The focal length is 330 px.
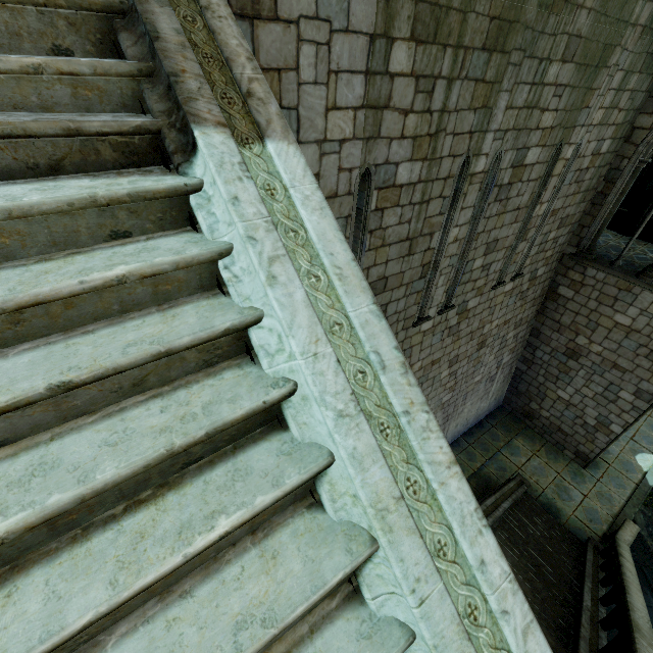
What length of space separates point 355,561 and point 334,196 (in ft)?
13.4

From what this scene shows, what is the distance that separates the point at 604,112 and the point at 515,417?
11.5 m

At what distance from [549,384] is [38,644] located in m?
15.3

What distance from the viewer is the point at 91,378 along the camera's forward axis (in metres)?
1.27

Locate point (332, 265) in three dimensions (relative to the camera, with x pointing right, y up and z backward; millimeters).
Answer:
(29, 314, -1687)

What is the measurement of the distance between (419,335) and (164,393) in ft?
23.7

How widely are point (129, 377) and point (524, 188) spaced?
8.45 m

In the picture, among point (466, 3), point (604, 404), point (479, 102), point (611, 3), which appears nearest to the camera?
point (466, 3)

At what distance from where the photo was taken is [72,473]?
1.17m

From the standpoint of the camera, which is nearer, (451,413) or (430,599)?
(430,599)

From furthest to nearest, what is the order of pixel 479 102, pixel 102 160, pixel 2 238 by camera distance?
pixel 479 102
pixel 102 160
pixel 2 238

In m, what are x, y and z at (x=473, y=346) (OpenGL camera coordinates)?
(4.63, -0.63, -10.26)

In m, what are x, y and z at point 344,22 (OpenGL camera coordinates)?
(0.18, 3.07, -3.30)

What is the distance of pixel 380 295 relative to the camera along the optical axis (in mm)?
6254

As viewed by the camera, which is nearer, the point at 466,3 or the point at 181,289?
the point at 181,289

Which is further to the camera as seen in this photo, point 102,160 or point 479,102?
point 479,102

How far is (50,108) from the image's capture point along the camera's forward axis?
1655 millimetres

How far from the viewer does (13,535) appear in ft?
3.45

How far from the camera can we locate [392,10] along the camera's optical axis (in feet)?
11.5

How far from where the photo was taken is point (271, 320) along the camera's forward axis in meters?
1.59

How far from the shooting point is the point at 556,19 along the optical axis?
196 inches

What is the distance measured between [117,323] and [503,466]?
48.3 feet

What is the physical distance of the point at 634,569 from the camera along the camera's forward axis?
801 centimetres
